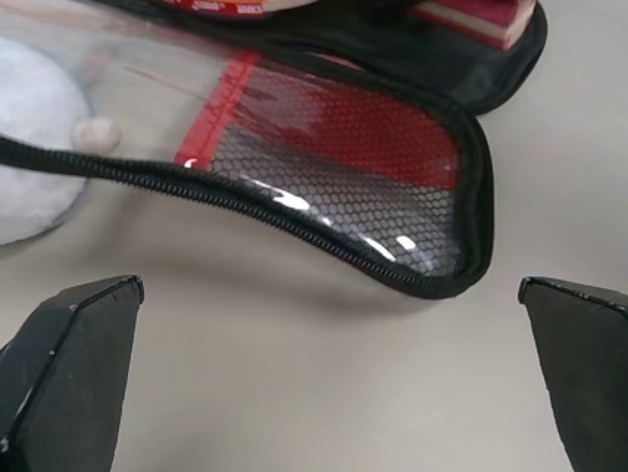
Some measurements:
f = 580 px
Is pixel (562, 405) further back in the scene than pixel (62, 169)? Answer yes or no.
no
Give me the difference in range between pixel (447, 171) and pixel (9, 405), the first being farther. Use millimeters. Digits only.
187
Estimate how far pixel (62, 169) lies from pixel (447, 171) in the physical scene. Use millimeters. Digits only.
153
From where the camera sits, does pixel (465, 260) lie nearer than pixel (516, 66)? Answer yes or no.
yes
What depth does the camera see pixel (275, 309) at (millimeters)? Digits only.
209
